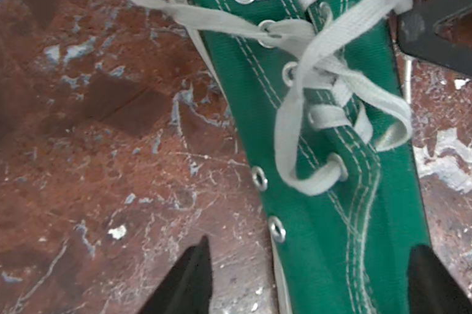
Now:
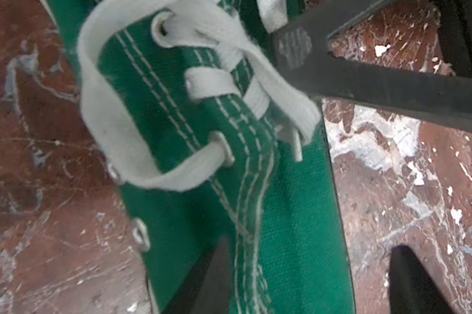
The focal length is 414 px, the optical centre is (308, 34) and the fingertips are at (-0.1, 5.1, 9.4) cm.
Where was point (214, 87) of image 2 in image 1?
[332, 120]
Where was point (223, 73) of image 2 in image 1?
[338, 109]
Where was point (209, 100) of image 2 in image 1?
[329, 130]
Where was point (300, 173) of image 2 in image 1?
[394, 190]
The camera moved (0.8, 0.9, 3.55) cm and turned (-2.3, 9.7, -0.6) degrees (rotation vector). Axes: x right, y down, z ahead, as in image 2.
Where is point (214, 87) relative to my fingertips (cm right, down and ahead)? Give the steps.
In image 1: (332, 120)
Lens distortion: small
Without the rotation = (332, 120) rotated by (2.3, -9.7, 0.6) degrees = (261, 103)
Shift in x = 261 - 214 = 47 px
Pixels from centre = 261 - 308 = -47 px
Depth = (focal length · move right - pixels from centre · move ahead) / shift = (414 · 0.8 - (-47) · 3.55) / 47 = (331.2 - (-166.85)) / 47 = 498.05 / 47 = 10.6 cm
Right of the camera = (x - centre x) · depth / focal length = (214 - 308) · 10.6 / 414 = -2.4 cm
Down from the camera = (y - centre y) · depth / focal length = (87 - 34) · 10.6 / 414 = 1.4 cm
From the fingertips = (right, down, depth) - fingertips = (-2.4, 1.4, 10.6) - (-0.1, 5.1, 9.4) = (-2.3, -3.7, 1.2) cm
Between the fingers? no
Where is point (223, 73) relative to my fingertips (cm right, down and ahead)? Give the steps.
In image 1: (338, 109)
Lens distortion: small
Without the rotation = (338, 109) rotated by (2.3, -9.7, 0.6) degrees = (267, 92)
Shift in x = 267 - 223 = 44 px
Pixels from centre = 267 - 308 = -41 px
Depth = (focal length · move right - pixels from centre · move ahead) / shift = (414 · 0.8 - (-41) · 3.55) / 44 = (331.2 - (-145.55)) / 44 = 476.75 / 44 = 10.8 cm
Right of the camera = (x - centre x) · depth / focal length = (223 - 308) · 10.8 / 414 = -2.2 cm
Down from the camera = (y - centre y) · depth / focal length = (73 - 34) · 10.8 / 414 = 1.0 cm
From the fingertips = (right, down, depth) - fingertips = (-2.2, 1.0, 10.8) - (-0.1, 5.1, 9.4) = (-2.1, -4.1, 1.4) cm
Between the fingers? no
